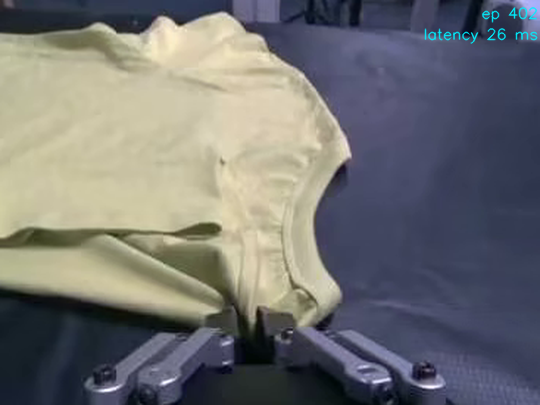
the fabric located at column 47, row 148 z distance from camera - 0.351 meters
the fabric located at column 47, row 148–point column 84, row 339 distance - 0.177 meters
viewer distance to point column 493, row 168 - 0.359 meters
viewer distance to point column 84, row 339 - 0.233 meters
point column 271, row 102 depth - 0.416 meters
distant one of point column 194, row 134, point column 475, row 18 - Point column 475, row 18
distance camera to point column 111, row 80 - 0.438 meters
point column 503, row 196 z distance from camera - 0.336 meters
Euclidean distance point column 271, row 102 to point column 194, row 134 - 0.081 meters
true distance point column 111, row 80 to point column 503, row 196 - 0.336 meters
